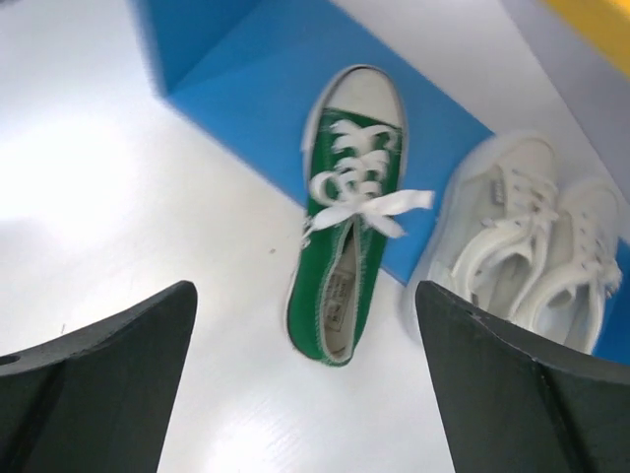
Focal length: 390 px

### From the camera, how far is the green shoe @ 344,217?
That's 26.9 cm.

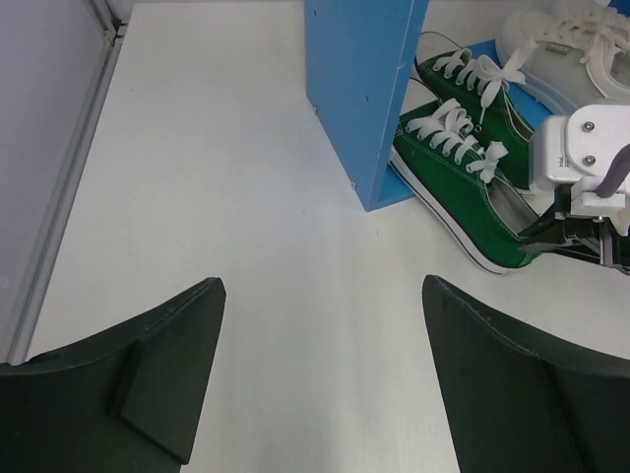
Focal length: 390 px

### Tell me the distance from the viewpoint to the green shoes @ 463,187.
About 38.8 cm from the camera.

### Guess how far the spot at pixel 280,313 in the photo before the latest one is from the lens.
About 33.4 cm from the camera.

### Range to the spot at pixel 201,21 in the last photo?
59.6 cm or so.

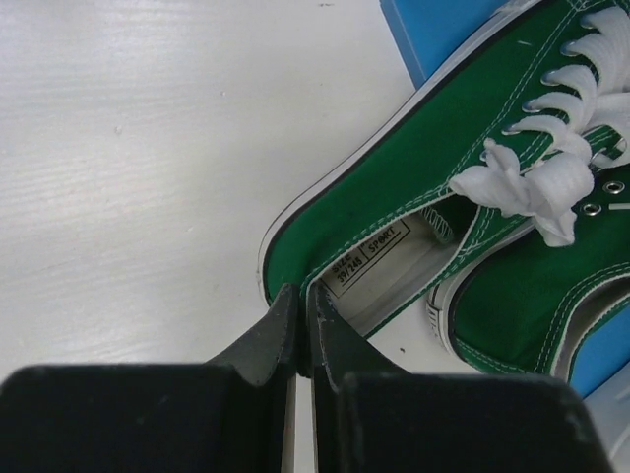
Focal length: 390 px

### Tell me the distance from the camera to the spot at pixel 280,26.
Somewhere near 18.5 cm.

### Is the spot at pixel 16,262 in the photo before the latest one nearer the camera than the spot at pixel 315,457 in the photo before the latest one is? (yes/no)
no

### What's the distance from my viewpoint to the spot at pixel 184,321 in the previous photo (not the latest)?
Looks like 10.8 cm.

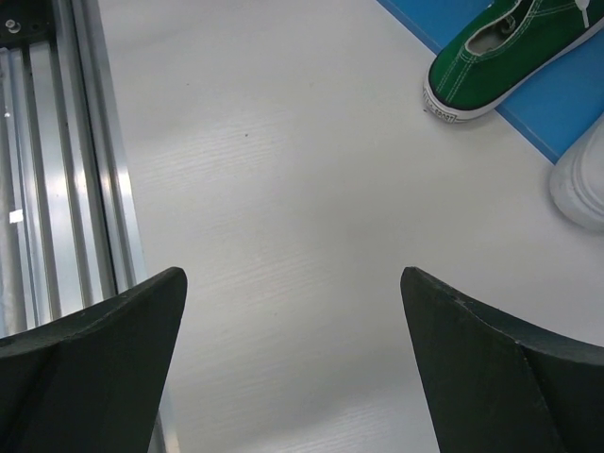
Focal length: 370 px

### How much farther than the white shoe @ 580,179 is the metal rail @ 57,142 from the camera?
About 7.4 cm.

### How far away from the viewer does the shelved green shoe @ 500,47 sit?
29.3 cm, roughly.

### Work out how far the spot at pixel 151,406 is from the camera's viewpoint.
I'd estimate 11.5 cm.

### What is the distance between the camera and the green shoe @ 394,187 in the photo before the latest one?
Estimated at 15.1 cm.

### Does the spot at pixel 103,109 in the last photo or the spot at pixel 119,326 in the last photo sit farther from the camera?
The farther one is the spot at pixel 103,109 in the last photo.

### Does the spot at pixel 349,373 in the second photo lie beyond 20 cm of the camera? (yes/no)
yes

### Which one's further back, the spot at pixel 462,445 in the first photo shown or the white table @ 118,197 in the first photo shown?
the white table @ 118,197 in the first photo shown

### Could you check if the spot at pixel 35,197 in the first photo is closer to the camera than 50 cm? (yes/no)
yes

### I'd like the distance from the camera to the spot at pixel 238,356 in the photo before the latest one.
Estimated at 7.9 cm.

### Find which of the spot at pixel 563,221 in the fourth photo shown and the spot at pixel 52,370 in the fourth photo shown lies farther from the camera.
It's the spot at pixel 563,221 in the fourth photo shown.

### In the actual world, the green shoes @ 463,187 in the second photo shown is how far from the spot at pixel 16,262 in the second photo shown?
Estimated: 48.3 cm.

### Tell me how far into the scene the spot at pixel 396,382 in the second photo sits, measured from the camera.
I'd estimate 35.6 cm.

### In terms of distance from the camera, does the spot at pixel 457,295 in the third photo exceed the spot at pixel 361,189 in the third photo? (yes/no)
yes

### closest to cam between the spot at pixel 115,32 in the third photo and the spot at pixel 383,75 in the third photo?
Pretty sure it's the spot at pixel 115,32 in the third photo.

